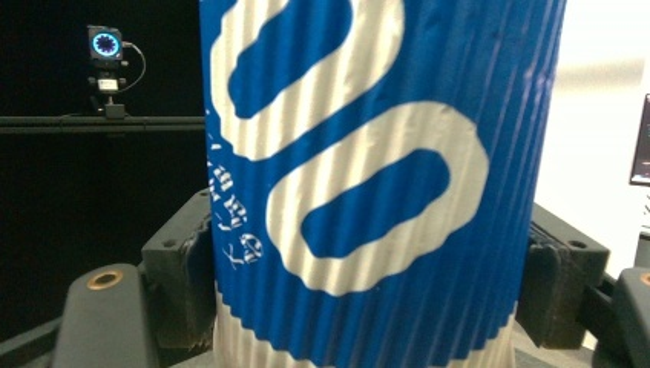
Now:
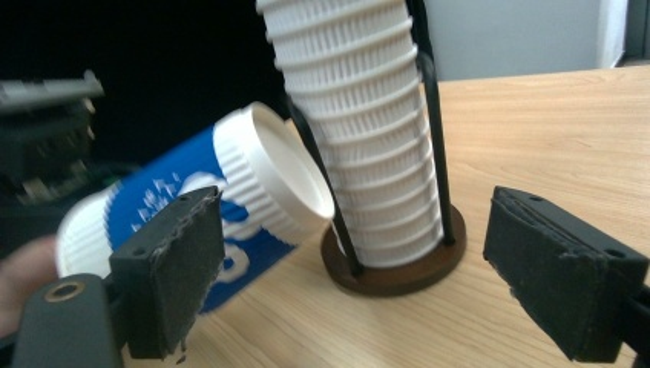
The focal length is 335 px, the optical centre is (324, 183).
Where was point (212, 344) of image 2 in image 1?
out of view
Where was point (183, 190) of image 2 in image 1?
moved
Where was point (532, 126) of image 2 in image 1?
out of view
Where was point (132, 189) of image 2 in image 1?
moved
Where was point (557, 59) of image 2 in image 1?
hidden
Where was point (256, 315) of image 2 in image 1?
out of view
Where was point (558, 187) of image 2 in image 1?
out of view
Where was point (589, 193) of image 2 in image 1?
out of view
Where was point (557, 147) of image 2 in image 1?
out of view
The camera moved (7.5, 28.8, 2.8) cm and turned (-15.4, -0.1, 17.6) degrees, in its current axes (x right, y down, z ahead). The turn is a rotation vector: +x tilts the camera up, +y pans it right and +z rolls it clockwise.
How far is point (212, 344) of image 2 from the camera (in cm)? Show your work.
Same point in image 1: out of view, so can't triangulate
Estimated depth ≈ 22.2 cm
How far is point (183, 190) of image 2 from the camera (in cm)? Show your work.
Same point in image 1: it moved, so can't triangulate
Estimated depth ≈ 11.8 cm
